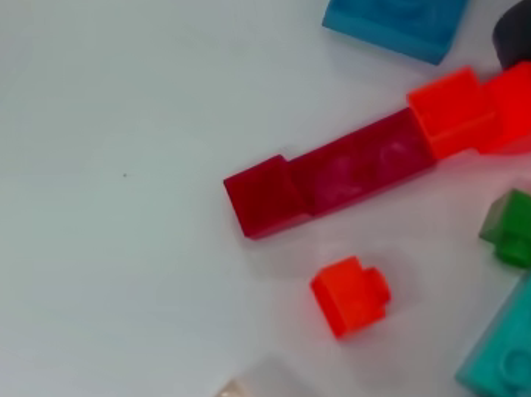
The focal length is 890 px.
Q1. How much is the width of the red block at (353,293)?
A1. Somewhere near 16 mm.

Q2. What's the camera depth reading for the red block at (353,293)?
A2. About 207 mm.

